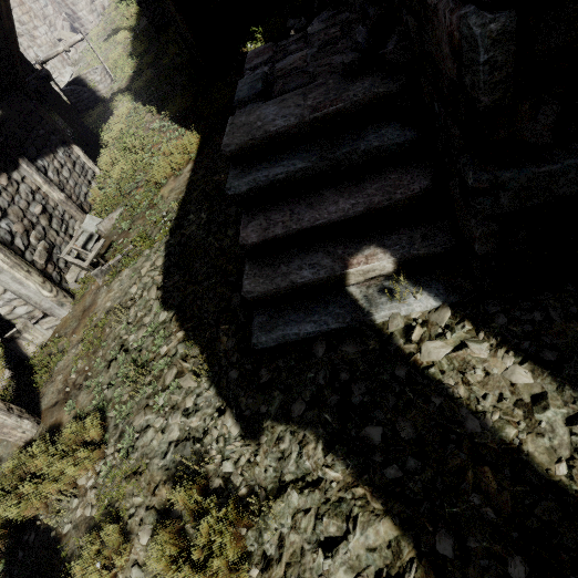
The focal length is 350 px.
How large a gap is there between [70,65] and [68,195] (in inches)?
698

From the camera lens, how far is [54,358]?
5870 mm

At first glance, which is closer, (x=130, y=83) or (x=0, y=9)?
(x=0, y=9)

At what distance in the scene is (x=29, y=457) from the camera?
4.70 m

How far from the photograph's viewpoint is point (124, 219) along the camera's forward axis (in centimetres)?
773

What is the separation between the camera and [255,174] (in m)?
4.29

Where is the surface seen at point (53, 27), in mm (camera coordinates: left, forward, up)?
(16576, 25566, 18522)

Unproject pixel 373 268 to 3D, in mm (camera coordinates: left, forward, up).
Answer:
(-905, 3730, 221)

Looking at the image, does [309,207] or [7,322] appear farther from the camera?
[7,322]

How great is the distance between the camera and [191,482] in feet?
11.3

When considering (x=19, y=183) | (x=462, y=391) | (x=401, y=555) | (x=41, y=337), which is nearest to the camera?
(x=401, y=555)

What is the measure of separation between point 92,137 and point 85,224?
17.2 feet

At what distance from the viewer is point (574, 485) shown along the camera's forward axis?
2.35 metres

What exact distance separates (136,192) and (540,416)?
8259 mm

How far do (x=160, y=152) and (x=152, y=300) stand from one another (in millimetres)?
4716

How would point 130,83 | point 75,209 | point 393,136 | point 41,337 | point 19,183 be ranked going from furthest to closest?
point 130,83, point 75,209, point 19,183, point 41,337, point 393,136

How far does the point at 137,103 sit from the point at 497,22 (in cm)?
1244

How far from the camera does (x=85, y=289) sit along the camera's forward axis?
681cm

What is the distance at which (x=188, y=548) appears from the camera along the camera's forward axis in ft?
10.6

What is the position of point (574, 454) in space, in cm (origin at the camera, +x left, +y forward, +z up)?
(-201, 243, -116)

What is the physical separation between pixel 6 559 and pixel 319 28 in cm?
863

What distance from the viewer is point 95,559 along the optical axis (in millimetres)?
3598

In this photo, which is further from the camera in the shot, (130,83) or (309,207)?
(130,83)
